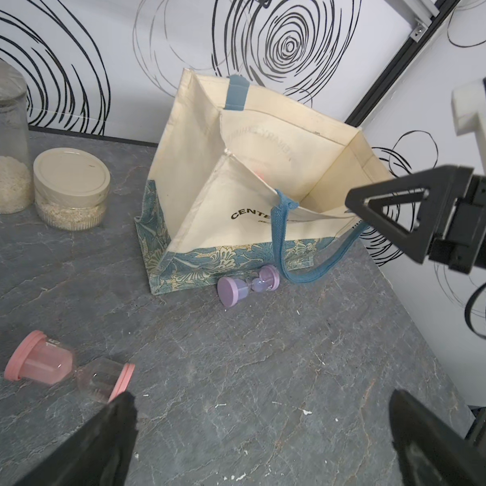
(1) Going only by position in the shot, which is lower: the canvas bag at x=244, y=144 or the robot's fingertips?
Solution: the robot's fingertips
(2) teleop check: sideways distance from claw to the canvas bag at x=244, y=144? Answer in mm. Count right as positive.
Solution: -27
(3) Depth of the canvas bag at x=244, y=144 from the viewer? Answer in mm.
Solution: 421
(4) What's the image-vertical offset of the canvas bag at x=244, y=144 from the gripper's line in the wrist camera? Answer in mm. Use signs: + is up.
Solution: 29
